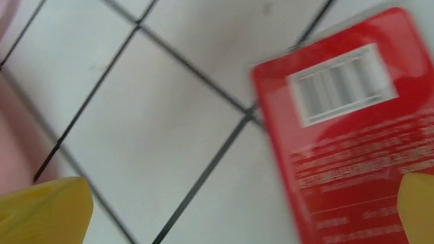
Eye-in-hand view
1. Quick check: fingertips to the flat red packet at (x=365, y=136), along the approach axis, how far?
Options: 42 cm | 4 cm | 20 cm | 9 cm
4 cm
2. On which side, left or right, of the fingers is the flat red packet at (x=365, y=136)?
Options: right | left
right
